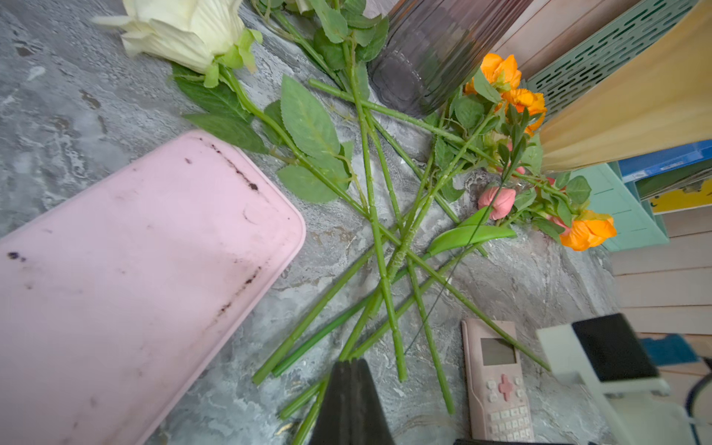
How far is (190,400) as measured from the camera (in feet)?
0.434

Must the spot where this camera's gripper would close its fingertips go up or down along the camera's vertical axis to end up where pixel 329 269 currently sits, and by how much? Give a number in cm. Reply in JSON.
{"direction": "up", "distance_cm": 2.0}

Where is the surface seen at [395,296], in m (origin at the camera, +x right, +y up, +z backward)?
(0.040, -0.057, -0.218)

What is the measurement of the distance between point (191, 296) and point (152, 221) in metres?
0.040

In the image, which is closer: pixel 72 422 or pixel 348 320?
pixel 72 422

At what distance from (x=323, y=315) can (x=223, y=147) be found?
0.123 meters

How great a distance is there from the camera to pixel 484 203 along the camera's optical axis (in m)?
0.310

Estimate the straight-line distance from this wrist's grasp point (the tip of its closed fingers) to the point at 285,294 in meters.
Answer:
0.088

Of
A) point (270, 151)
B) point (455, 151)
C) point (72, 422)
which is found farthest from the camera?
point (455, 151)

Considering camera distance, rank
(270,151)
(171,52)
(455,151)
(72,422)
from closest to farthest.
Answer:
(72,422) < (171,52) < (270,151) < (455,151)

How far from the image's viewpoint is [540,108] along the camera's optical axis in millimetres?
330

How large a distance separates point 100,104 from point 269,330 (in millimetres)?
159

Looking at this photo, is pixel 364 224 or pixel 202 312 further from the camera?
pixel 364 224

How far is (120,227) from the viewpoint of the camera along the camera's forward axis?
0.116 meters

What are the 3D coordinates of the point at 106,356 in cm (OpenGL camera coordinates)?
(-10.2, -5.1, -10.4)

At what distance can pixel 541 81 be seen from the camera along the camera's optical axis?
500mm

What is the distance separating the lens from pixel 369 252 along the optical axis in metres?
0.211

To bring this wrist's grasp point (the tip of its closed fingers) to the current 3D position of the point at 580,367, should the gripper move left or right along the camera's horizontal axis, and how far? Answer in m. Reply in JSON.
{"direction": "right", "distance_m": 0.129}

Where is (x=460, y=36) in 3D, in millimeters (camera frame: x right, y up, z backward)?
(94, 151, -210)

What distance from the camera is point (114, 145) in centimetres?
14.3

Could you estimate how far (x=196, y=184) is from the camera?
5.44 inches

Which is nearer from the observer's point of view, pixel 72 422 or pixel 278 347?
pixel 72 422

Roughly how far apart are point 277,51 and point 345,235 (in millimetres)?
165

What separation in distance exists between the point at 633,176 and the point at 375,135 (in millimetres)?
466

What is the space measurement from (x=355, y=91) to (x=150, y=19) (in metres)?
0.151

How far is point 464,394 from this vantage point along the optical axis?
0.233m

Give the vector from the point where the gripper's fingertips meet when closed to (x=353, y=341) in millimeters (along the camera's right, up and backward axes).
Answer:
(3, -24, -78)
